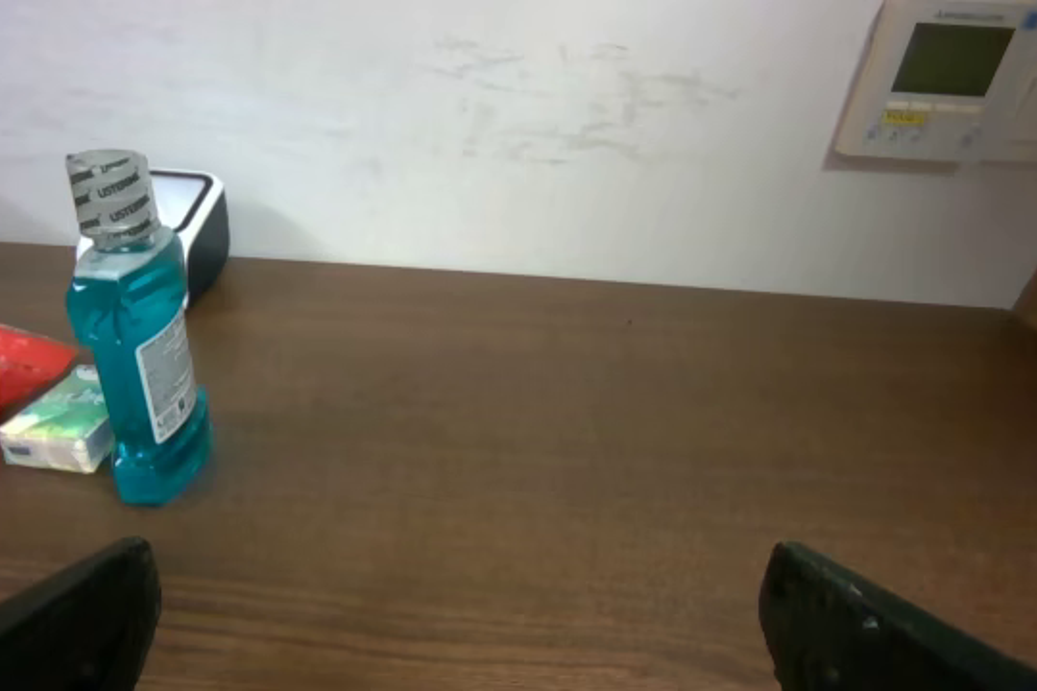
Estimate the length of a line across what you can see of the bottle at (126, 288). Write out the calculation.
True size ≈ 17.6 cm
Endpoints: (104, 150), (161, 503)
Apparent size = sqrt((161 - 104)^2 + (503 - 150)^2) = 358 px
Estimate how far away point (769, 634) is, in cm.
9.3
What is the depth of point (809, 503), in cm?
36.4
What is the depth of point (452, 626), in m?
0.278
